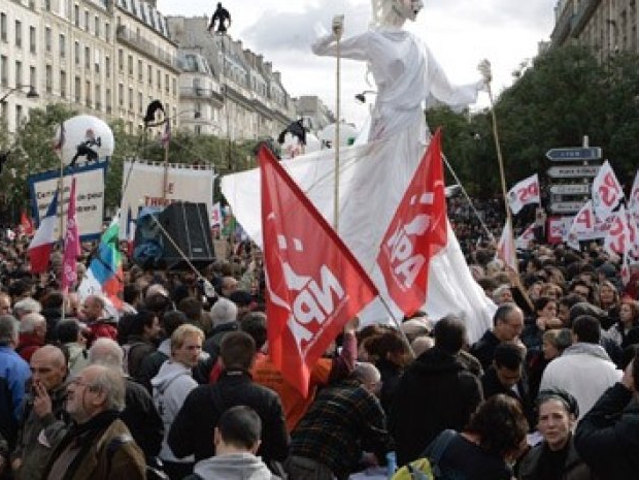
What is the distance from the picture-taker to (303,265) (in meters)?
7.06

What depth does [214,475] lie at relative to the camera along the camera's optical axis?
15.5ft

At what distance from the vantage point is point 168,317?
837cm

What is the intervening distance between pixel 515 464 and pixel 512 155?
1592 inches

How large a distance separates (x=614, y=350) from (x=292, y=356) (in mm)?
3218

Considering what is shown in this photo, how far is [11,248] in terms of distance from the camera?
88.1 feet

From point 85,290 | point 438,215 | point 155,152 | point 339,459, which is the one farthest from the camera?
point 155,152

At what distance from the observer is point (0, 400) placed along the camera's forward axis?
6.91m

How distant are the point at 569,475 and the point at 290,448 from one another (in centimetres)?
166

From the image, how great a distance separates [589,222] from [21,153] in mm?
36899

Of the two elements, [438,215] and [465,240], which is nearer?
[438,215]

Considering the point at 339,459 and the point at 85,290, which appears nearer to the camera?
the point at 339,459

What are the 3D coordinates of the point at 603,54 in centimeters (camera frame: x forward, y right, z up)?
(6332, 1465, 957)

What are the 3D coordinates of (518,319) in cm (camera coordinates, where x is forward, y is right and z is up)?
(798, 130, -52)

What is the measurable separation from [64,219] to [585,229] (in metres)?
9.71

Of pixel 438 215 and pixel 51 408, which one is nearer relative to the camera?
pixel 51 408

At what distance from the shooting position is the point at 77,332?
8.07 metres

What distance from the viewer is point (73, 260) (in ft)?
41.4

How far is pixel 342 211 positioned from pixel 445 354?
6.70 m

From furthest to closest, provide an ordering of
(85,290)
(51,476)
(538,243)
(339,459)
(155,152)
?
(155,152), (538,243), (85,290), (339,459), (51,476)

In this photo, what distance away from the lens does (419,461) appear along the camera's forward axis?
189 inches

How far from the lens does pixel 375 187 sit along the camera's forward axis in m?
13.4

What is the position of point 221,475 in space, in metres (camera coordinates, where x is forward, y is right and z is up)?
(4.72, -0.38, -0.90)
